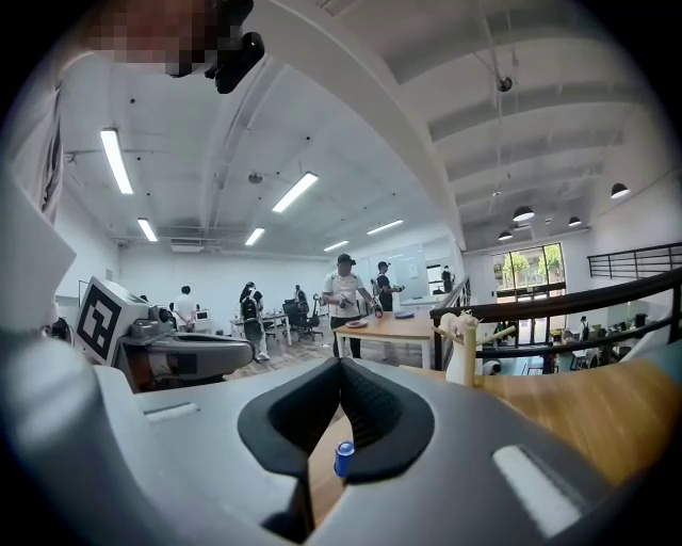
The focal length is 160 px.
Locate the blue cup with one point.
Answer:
(343, 458)

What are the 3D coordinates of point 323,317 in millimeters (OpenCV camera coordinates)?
(-685, 1516, 5976)

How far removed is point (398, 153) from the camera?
3.354 ft

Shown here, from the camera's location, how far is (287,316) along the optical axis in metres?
3.662

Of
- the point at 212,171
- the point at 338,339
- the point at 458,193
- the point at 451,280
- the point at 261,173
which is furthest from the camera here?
the point at 451,280

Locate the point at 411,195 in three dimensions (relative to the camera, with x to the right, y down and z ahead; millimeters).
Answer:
(2078, -2411, 4257)

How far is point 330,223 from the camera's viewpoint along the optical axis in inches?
225.92

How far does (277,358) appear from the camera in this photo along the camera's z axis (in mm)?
2836

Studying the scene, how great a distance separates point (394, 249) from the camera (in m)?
5.422

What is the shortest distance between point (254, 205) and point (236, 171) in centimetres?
134.1

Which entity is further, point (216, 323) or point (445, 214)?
point (216, 323)

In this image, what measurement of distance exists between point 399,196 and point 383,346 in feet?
13.512

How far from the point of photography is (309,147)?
92.15 inches

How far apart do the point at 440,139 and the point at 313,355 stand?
15.410ft

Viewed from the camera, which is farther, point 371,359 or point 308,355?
point 308,355

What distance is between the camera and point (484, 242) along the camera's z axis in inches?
205.02

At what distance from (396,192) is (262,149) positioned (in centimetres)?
349.6

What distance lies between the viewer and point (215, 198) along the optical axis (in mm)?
2853
